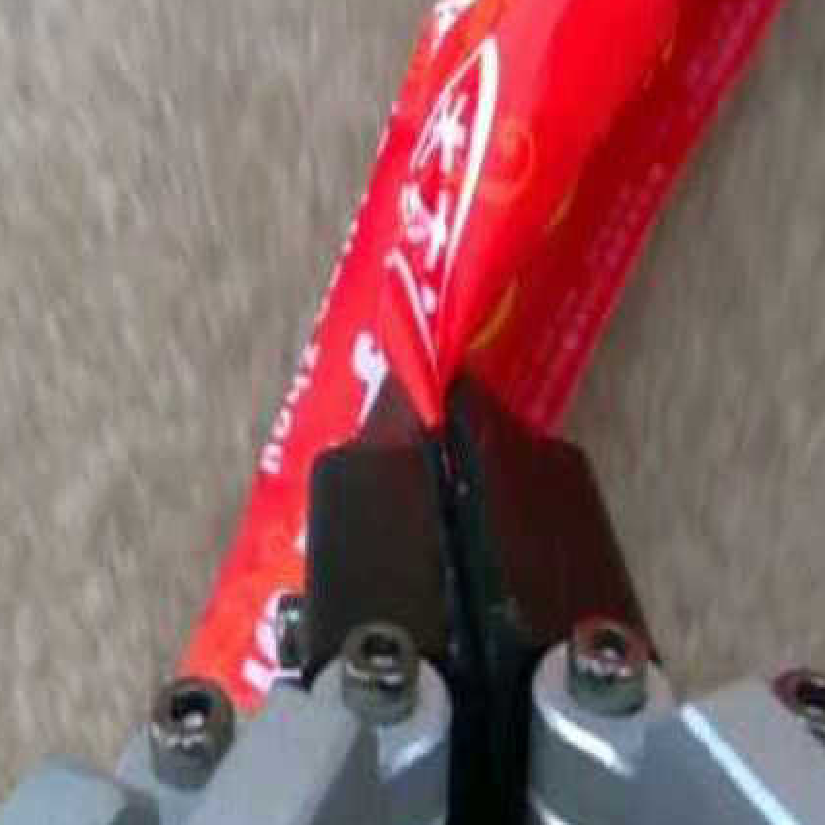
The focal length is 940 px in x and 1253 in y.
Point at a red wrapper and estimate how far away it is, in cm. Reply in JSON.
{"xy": [594, 26], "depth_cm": 13.2}
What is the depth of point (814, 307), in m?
0.15
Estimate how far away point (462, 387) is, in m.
0.13
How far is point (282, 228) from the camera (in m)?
0.17
